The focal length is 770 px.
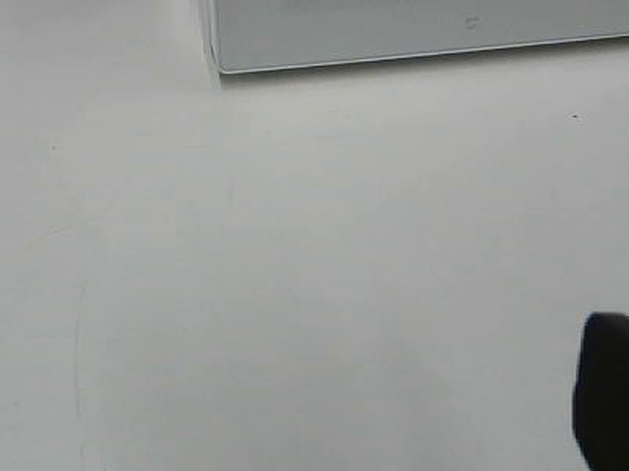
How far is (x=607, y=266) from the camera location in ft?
1.514

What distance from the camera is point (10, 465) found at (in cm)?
37.0

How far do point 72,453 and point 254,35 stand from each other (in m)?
0.277

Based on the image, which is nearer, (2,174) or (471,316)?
(471,316)

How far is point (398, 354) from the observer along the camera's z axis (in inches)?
16.50

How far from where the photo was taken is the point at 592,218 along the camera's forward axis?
1.585 ft

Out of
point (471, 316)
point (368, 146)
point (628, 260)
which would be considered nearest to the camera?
point (471, 316)

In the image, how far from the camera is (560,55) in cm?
57.7

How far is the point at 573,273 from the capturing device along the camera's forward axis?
1.503 ft

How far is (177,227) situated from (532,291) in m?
0.209

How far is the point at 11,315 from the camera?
1.376 ft

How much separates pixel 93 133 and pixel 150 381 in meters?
0.188

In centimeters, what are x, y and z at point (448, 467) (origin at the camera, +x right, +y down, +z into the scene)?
(6.4, 11.2, 38.4)

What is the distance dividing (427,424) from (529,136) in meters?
0.223

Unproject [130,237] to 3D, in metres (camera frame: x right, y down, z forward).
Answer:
(-0.110, 0.001, 0.456)

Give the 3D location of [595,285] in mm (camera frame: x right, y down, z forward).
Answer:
(159, 28, 453)

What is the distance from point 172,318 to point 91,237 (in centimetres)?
7.7

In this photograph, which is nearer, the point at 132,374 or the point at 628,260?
the point at 132,374

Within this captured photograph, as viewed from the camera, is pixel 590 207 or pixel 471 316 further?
pixel 590 207

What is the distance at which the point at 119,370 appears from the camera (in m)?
0.404

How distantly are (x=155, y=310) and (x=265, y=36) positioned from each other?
0.196 meters

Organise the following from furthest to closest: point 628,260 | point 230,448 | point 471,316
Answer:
point 628,260 > point 471,316 > point 230,448

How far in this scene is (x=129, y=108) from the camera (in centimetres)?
52.2
